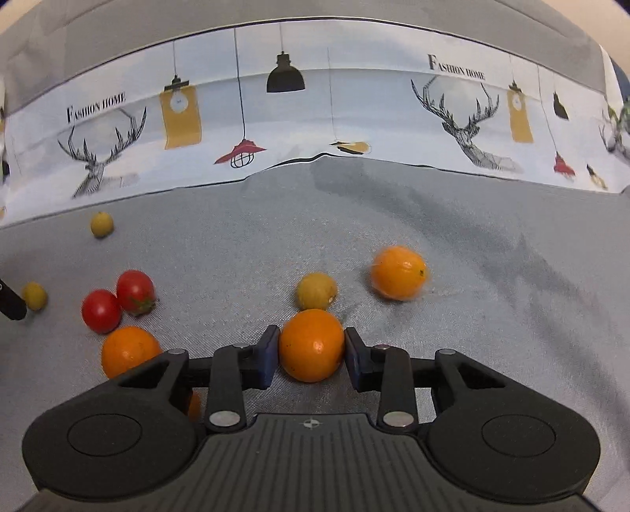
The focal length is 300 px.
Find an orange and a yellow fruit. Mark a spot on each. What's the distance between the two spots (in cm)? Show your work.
Orange: pixel (312, 345), depth ≈ 12.0 cm
Yellow fruit: pixel (317, 292), depth ≈ 18.1 cm
Difference in the image plane ≈ 1.7 cm
Depth difference = 18.1 − 12.0 = 6.1 cm
Straight-line distance = √(difference in the image plane² + depth difference²) = √(1.7² + 6.1²) = 6.3 cm
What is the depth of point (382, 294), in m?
0.190
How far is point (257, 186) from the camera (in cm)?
29.6
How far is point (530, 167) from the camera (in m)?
0.397
